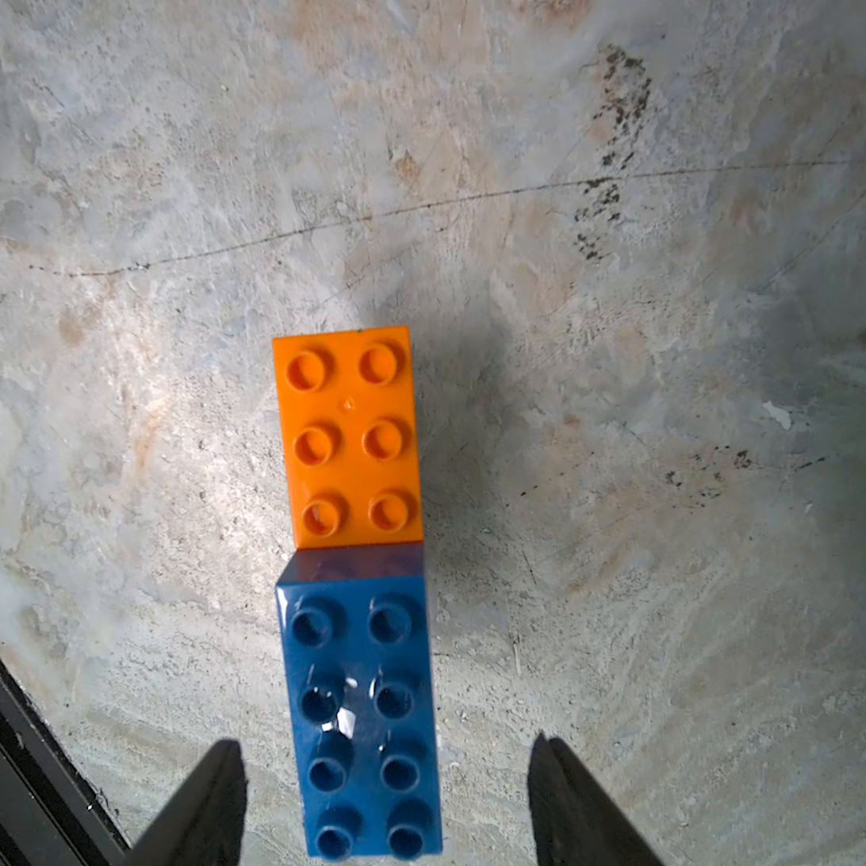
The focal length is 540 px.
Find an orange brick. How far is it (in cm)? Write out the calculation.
Position in the image: (348, 373)
Endpoints: (284, 445), (415, 433)
Apparent size = √((415 - 284)² + (445 - 433)²) = 132 px
True size ≈ 3.0 cm
Depth = focal length · true size / apparent size = 540 · 3.0 / 132 = 12.3 cm
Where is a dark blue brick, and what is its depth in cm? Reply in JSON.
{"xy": [354, 611], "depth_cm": 11.1}
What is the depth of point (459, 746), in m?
0.201
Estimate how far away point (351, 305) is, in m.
0.177
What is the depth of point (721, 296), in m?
0.171
